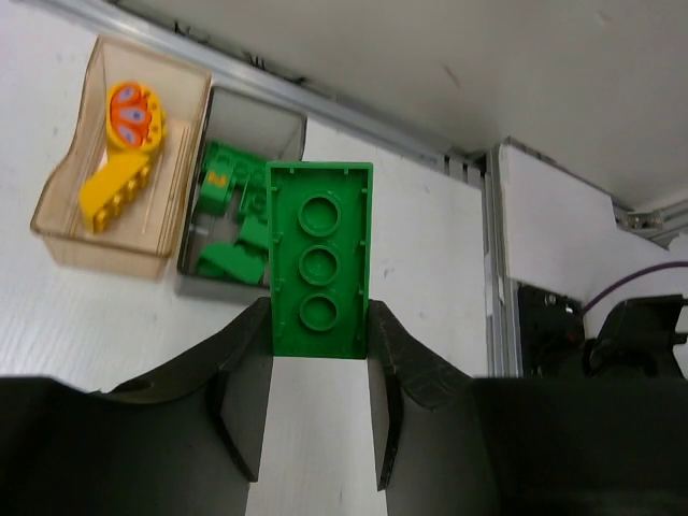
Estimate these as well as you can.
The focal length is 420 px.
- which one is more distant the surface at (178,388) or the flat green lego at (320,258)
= flat green lego at (320,258)
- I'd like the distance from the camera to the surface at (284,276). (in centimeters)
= 14.0
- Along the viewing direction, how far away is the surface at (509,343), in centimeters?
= 45.9
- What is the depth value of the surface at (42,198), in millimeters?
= 246
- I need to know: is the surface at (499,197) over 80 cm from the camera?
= No.
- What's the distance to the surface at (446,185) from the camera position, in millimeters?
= 501
